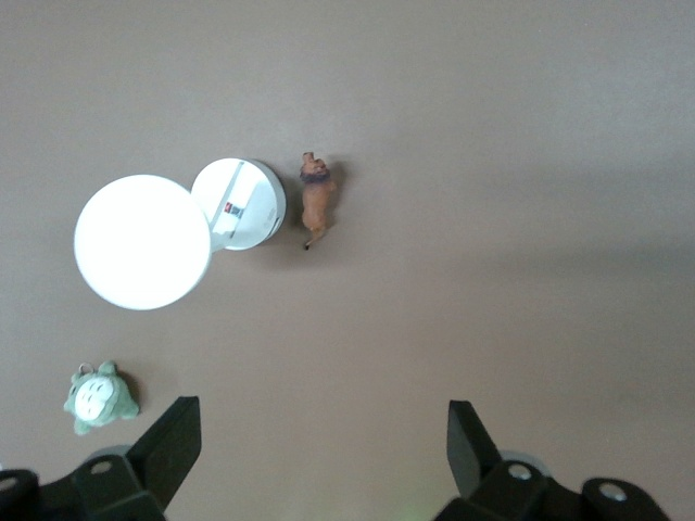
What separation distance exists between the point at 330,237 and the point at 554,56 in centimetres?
33.8

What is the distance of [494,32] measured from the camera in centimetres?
47.5

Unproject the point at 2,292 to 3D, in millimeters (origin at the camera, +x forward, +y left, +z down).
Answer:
(674, 562, 44)

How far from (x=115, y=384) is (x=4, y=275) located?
0.828 ft

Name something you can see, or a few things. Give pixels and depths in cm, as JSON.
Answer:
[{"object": "small grey-green plush", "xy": [100, 397], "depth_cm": 62.7}]

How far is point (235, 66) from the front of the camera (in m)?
0.530

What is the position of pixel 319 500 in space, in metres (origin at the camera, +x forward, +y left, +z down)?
(0.674, 0.050, 0.380)

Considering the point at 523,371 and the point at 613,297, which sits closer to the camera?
the point at 613,297

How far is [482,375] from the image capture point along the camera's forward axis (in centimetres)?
57.7

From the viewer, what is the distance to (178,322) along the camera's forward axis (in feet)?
2.088

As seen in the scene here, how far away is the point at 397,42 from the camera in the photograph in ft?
1.621

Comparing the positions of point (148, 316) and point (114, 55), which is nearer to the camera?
point (114, 55)

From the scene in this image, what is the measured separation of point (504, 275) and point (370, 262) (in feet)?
0.568

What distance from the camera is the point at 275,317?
60.7 centimetres

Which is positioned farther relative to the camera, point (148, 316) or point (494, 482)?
point (148, 316)

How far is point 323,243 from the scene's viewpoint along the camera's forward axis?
56.9cm

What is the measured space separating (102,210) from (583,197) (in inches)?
20.27

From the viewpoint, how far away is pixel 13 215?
25.03 inches
